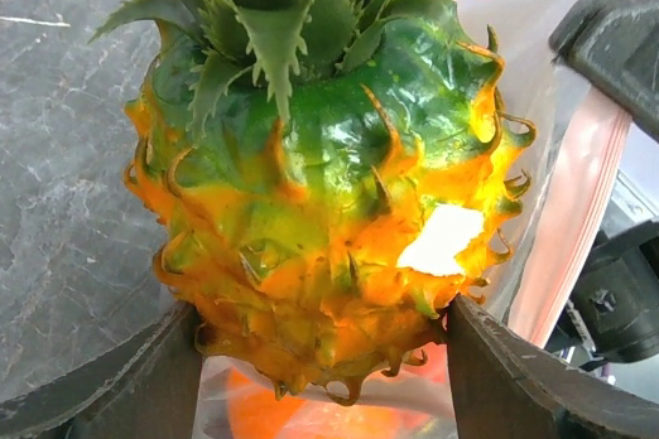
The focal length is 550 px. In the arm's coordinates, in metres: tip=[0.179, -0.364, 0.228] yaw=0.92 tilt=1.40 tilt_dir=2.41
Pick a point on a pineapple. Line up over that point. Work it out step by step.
Pineapple: at (330, 149)
Where the gripper would land: (326, 310)
Offset right in the image ~ -0.026 m
Offset up in the image ~ 0.005 m
Image right, in the arm's axes = (cos(yaw), sin(yaw)) = (cos(0.92), sin(0.92)) = (0.606, 0.796)
Image up, in the arm's axes = (-sin(yaw), cos(yaw)) = (-0.796, 0.606)
Move = offset right * image right + offset up * image up = -0.026 * (0.606, 0.796) + 0.005 * (-0.796, 0.606) = (-0.020, -0.018) m
Goal = tip + move = (0.179, -0.364) + (-0.020, -0.018) = (0.159, -0.382) m
Distance to move = sqrt((-0.020)**2 + (-0.018)**2) = 0.027 m
Lined up before the move (within 0.02 m)? 0.027 >= 0.02, so no
